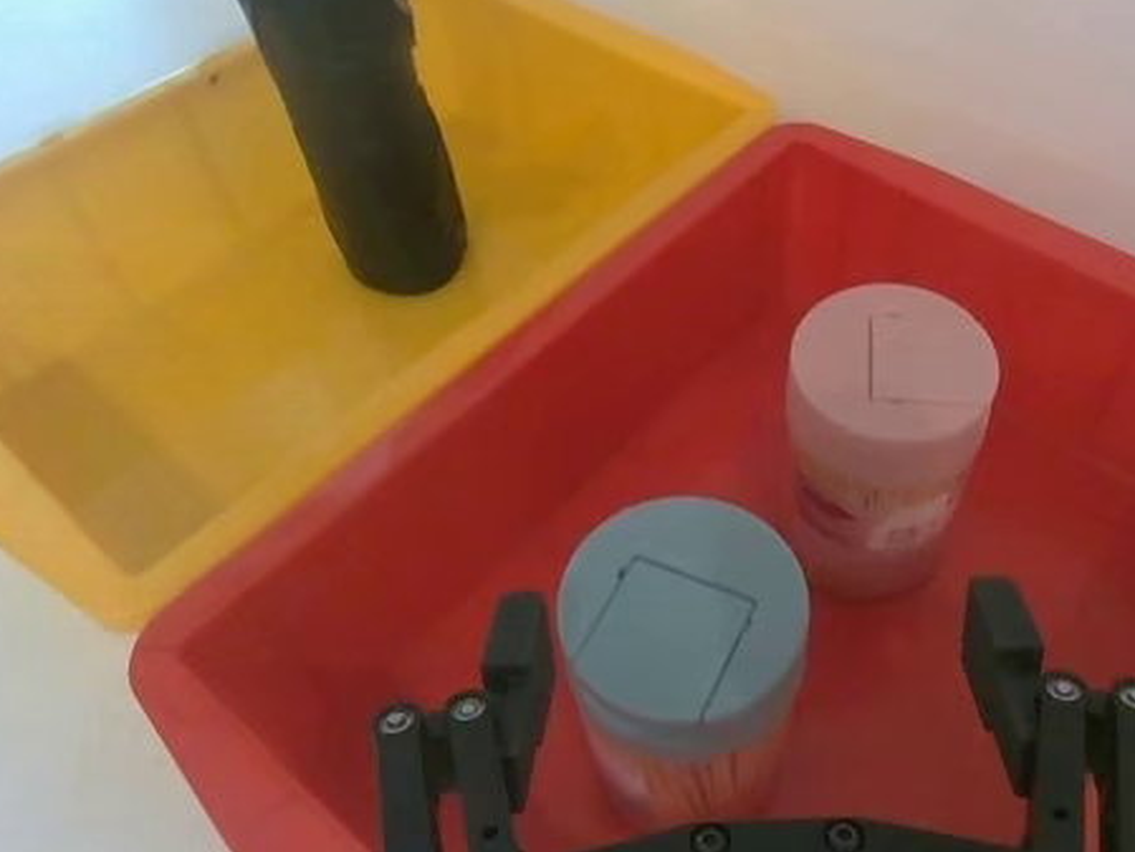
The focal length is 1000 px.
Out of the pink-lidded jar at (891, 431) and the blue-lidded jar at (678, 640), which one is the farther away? pink-lidded jar
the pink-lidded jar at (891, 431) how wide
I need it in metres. 0.044
